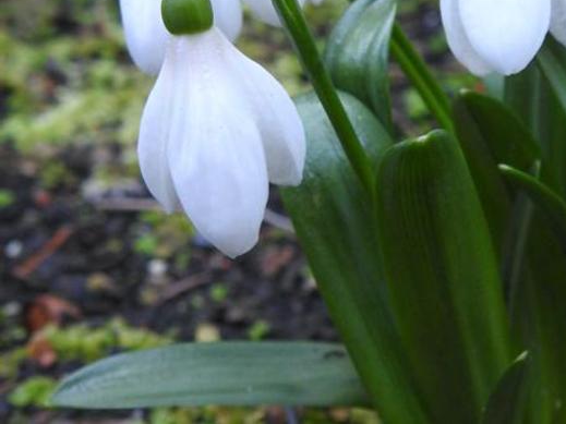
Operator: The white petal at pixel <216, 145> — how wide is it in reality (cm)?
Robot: 1.0 cm
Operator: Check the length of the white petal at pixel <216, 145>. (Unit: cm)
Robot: 2.4 cm
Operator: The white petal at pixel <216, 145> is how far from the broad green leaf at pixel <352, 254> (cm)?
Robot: 4.6 cm
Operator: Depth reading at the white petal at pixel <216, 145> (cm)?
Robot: 20.9 cm
